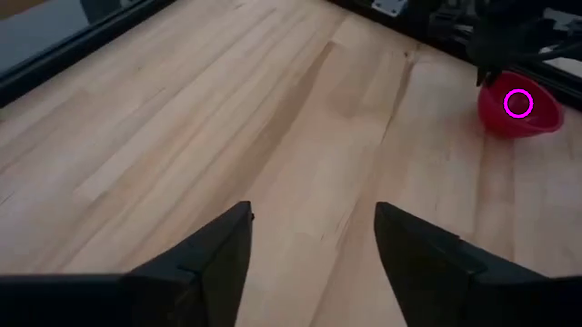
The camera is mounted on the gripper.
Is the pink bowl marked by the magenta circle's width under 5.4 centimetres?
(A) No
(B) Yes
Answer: A
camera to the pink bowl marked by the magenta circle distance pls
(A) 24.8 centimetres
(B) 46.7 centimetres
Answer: B
